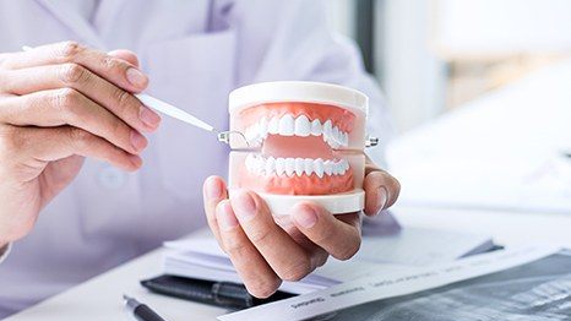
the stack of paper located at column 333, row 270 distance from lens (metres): 0.62
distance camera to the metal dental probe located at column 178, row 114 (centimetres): 55
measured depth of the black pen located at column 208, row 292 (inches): 24
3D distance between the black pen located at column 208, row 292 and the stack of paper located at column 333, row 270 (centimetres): 8
